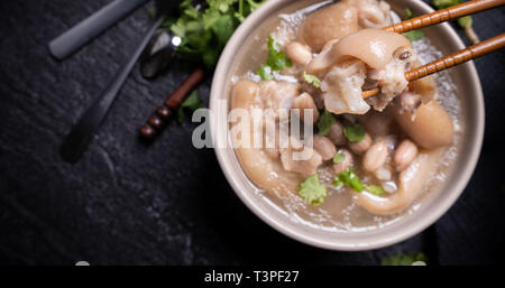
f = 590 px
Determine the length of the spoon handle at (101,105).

Around 11.7 centimeters, longest side.

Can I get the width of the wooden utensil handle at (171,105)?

Around 1.0 centimeters across.

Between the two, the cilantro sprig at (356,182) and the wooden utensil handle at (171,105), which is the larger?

The wooden utensil handle is the bigger object.

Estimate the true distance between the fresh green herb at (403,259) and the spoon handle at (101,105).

I get 22.9 centimeters.

